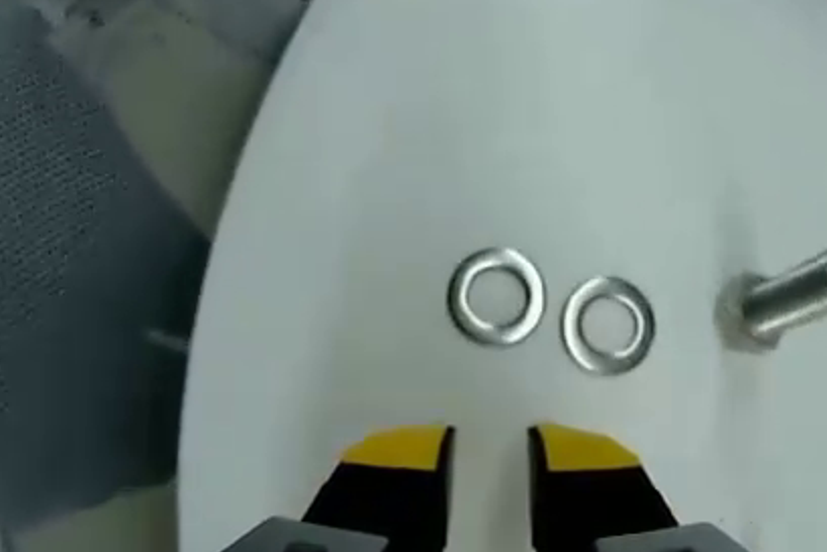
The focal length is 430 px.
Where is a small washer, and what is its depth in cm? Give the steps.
Position in the image: (494, 259)
Edges: (447, 296), (544, 296)
Size in pixels = 544 - 447 = 97 px
True size ≈ 3.5 cm
Depth = focal length * true size / size in pixels = 430 * 3.5 / 97 = 15.5 cm
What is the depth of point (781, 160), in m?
0.170
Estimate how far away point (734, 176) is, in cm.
16.7
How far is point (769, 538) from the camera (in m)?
0.110
